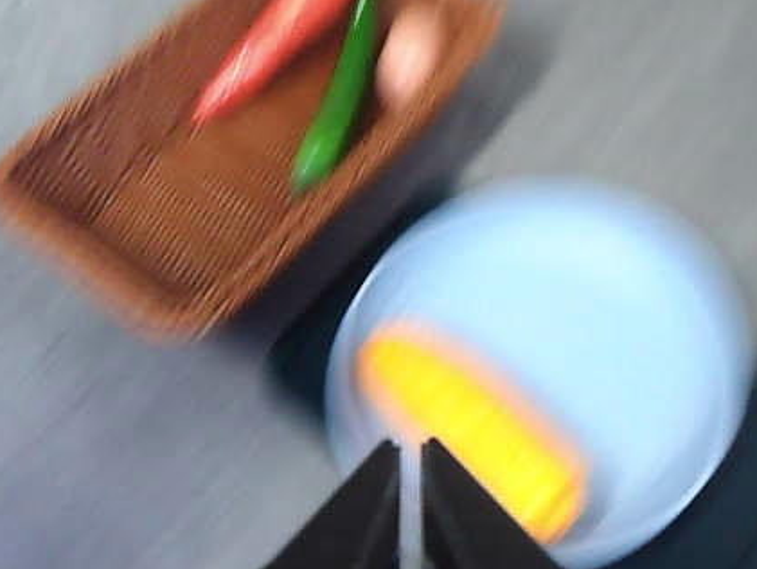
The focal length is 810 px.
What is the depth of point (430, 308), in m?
0.446
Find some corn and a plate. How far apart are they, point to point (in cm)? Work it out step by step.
Corn: pixel (473, 431), depth ≈ 36.3 cm
Plate: pixel (646, 307), depth ≈ 43.4 cm
Gap in the image plane ≈ 11.1 cm
Depth gap = 43.4 − 36.3 = 7.1 cm
Total distance = √(gap in the image plane² + depth gap²) = √(11.1² + 7.1²) = 13.2 cm
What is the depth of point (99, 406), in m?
0.452
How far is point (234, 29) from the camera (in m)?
0.553
